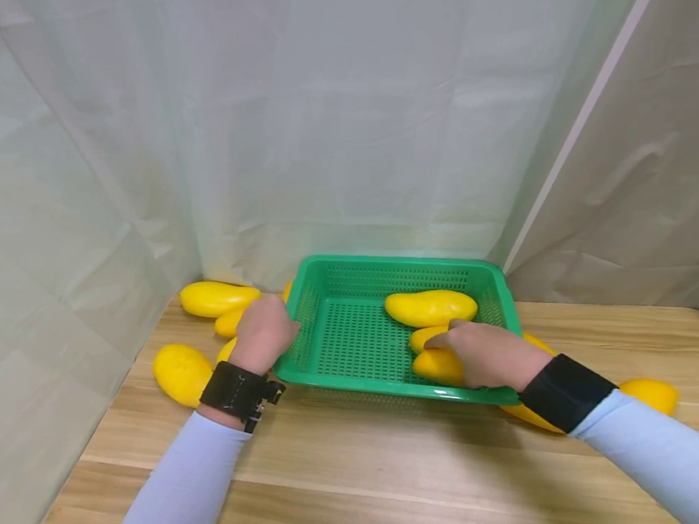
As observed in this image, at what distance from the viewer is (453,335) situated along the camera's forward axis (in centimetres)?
45.3

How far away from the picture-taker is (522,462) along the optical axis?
47.8cm

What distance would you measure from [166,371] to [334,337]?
282 millimetres

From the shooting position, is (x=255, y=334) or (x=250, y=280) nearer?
(x=255, y=334)

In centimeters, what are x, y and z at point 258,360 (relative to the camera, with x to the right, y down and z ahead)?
(-10.6, 12.7, 39.6)

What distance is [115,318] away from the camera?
0.56 m

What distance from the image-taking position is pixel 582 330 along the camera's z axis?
626mm

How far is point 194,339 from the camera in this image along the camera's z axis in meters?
0.63

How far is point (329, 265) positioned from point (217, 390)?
0.33 m

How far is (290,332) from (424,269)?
0.968ft

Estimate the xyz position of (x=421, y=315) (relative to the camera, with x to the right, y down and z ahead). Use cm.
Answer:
(12.5, 10.3, 61.0)

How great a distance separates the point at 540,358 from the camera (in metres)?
0.37

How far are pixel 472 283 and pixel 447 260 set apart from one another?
65mm

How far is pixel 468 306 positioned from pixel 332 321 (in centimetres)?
24.3

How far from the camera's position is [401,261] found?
0.62 m

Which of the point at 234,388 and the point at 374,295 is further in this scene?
the point at 374,295

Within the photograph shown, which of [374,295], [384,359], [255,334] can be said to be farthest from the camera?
[374,295]

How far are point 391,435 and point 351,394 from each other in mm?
83

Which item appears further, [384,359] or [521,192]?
[384,359]

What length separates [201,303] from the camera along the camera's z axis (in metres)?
0.65

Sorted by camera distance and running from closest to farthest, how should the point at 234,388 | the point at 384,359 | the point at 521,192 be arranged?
1. the point at 234,388
2. the point at 521,192
3. the point at 384,359

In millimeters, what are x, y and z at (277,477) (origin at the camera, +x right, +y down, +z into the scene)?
(-99, 328, 468)

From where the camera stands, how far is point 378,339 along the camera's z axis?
0.62 meters
